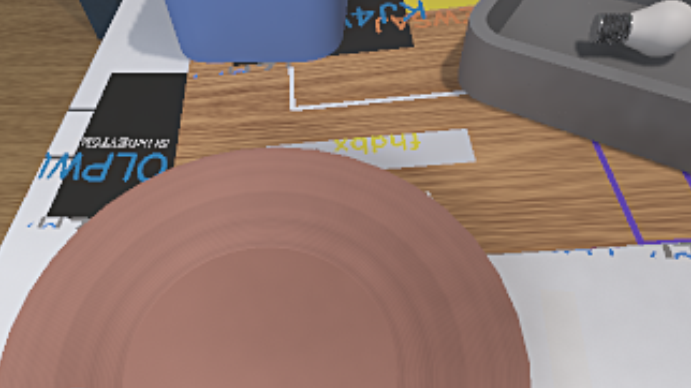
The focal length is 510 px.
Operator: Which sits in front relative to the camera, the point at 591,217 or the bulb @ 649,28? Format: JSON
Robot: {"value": "point at 591,217"}
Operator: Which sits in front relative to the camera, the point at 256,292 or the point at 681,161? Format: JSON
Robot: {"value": "point at 256,292"}
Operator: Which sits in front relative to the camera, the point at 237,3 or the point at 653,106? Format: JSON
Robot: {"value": "point at 653,106"}
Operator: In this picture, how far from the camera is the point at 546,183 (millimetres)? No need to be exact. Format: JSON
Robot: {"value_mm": 241}
